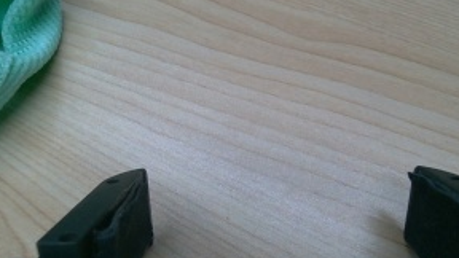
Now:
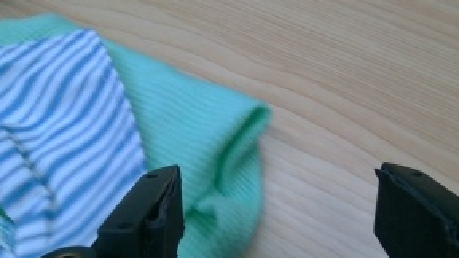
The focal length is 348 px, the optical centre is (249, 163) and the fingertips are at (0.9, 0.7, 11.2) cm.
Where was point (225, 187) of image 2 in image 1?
[6, 45]
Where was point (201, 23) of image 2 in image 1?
out of view
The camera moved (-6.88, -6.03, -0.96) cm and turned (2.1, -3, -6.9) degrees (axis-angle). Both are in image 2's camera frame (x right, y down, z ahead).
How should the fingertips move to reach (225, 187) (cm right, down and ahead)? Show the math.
Same point in image 1: (6, 45)
Lens distortion: small
With the camera's turn undone = (6, 45) rotated by (-2.1, 3, 6.9) degrees = (49, 37)
Disparity in x = 49 - 225 = -176 px
Pixels from centre = 49 - 249 = -200 px
Depth = (focal length × move right - pixels from centre × move ahead) / disparity = (348 × (-6.88) - (-200) × (-0.96)) / (-176) = (-2394.24 - 192) / (-176) = -2586.24 / (-176) = 14.7 cm
Right of the camera = (x - centre x) × depth / focal length = (225 - 249) × 14.7 / 348 = -1.0 cm
Down from the camera = (y - centre y) × depth / focal length = (187 - 163) × 14.7 / 348 = 1.0 cm
Offset = (right, down, depth) - fingertips = (-1.0, 1.0, 14.7) - (0.9, 0.7, 11.2) = (-1.9, 0.3, 3.5) cm
Would closing now pinch that exact spot? no
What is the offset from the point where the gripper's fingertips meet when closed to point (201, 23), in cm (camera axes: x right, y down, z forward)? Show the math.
Same point in image 1: out of view, so can't triangulate
Estimated depth ≈ 22.0 cm
Right of the camera ≈ -3.1 cm
Down from the camera ≈ -9.0 cm
Offset = (right, down, depth) - fingertips = (-3.1, -9.0, 22.0) - (0.9, 0.7, 11.2) = (-4.0, -9.7, 10.8) cm
Would closing now pinch that exact spot? no
